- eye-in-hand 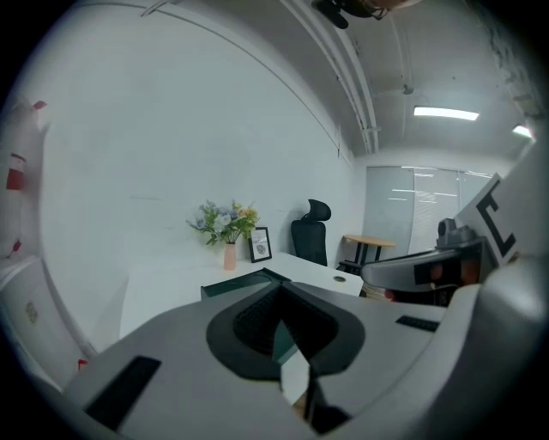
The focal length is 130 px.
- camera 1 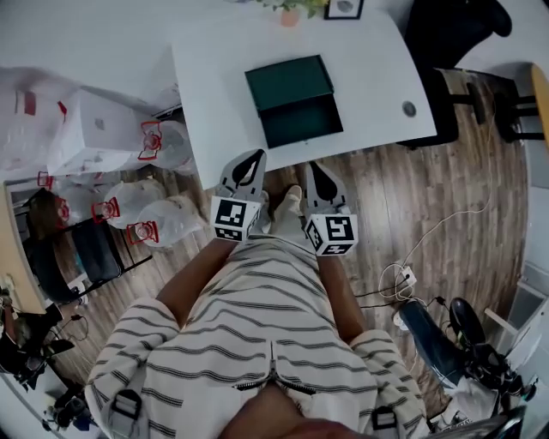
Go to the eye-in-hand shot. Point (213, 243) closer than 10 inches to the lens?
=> no
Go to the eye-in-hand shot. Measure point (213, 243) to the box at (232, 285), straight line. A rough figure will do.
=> 10 inches
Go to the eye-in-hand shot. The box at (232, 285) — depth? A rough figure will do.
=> 14 inches
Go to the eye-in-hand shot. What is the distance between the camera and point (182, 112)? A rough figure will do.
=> 16 inches
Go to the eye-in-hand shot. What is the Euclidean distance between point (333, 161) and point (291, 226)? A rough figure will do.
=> 54 inches
